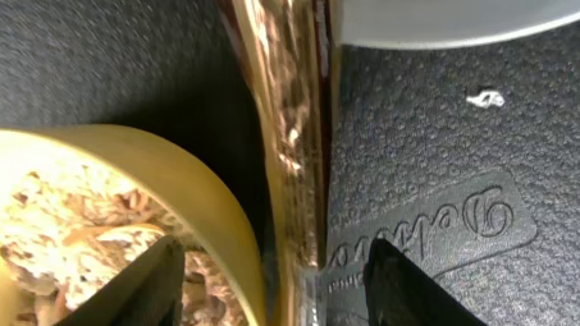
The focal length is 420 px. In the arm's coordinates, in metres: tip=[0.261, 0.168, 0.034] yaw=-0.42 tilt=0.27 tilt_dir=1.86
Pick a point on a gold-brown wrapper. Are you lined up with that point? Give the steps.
Gold-brown wrapper: at (278, 96)
Spot straight below the gripper: (270, 258)
Gap right in the image ≈ 0.005 m
Gap up in the image ≈ 0.041 m
Image right, in the arm's axes = (cos(yaw), sin(yaw)) = (cos(-0.42), sin(-0.42)) = (0.913, -0.408)
Image up, in the arm's axes = (-sin(yaw), cos(yaw)) = (0.408, 0.913)
Move = gap right · image right + gap up · image up = 0.005 · (0.913, -0.408) + 0.041 · (0.408, 0.913) = (0.021, 0.035) m
Goal = tip + move = (0.261, 0.168) + (0.021, 0.035) = (0.282, 0.203) m
Distance to move = √(0.021² + 0.035²) = 0.041 m
Lined up (within 0.02 m)? 0.041 ≥ 0.02, so no
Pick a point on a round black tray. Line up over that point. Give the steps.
Round black tray: at (531, 120)
Spot straight below the gripper: (270, 258)
Gap right in the image ≈ 0.068 m
Gap up in the image ≈ 0.025 m
Image right, in the arm's axes = (cos(yaw), sin(yaw)) = (cos(-0.42), sin(-0.42)) = (0.913, -0.408)
Image up, in the arm's axes = (-sin(yaw), cos(yaw)) = (0.408, 0.913)
Move = gap right · image right + gap up · image up = 0.068 · (0.913, -0.408) + 0.025 · (0.408, 0.913) = (0.072, -0.005) m
Goal = tip + move = (0.261, 0.168) + (0.072, -0.005) = (0.333, 0.163) m
Distance to move = √(0.072² + (-0.005)²) = 0.072 m
Lined up before moving (within 0.02 m)? 0.072 ≥ 0.02, so no
